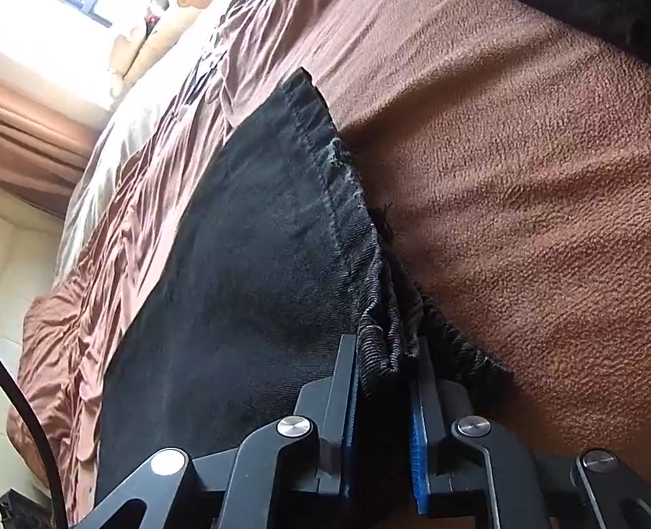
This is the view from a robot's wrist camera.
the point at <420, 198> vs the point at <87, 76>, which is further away the point at <87, 76>
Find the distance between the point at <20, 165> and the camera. ~1485 millimetres
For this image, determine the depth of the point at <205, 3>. ~1328 millimetres
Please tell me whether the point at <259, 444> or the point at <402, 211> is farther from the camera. the point at <402, 211>
